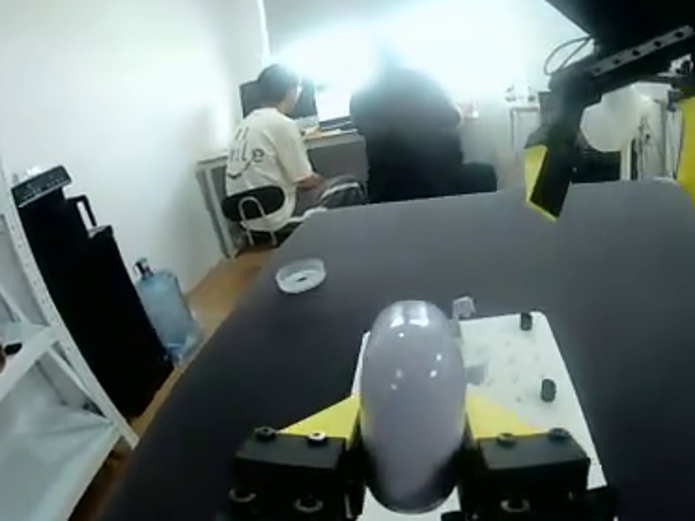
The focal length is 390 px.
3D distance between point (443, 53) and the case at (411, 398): 2.719 meters
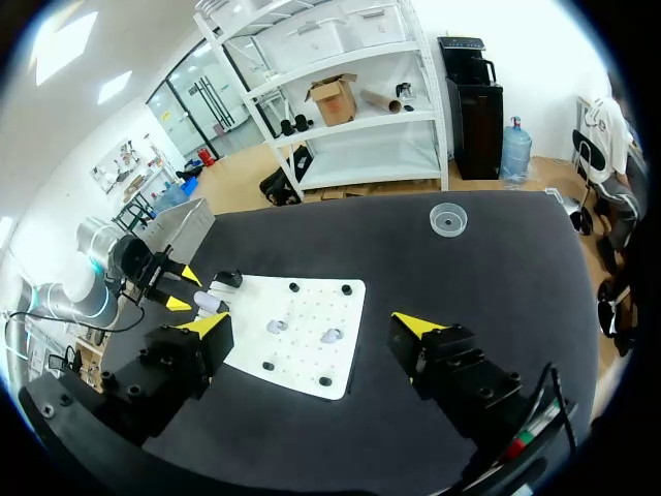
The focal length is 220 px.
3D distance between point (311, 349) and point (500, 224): 0.332 meters
